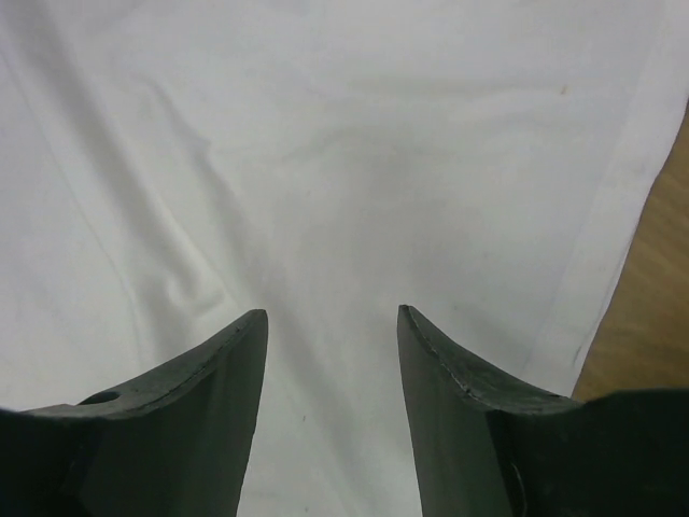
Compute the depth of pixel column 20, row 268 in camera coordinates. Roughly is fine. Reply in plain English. It's about 0.29 m away.
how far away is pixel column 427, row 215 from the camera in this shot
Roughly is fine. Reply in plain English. It's 0.22 m away.
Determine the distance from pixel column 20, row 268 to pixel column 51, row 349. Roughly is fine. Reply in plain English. Somewhere around 0.06 m.
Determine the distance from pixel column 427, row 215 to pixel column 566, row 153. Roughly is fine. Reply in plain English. The distance is about 0.07 m.
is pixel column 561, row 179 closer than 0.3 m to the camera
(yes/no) Yes
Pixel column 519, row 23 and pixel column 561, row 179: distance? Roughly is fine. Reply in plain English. Looks like 0.08 m.
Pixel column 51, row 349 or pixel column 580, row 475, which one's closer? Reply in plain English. It looks like pixel column 580, row 475 is nearer.
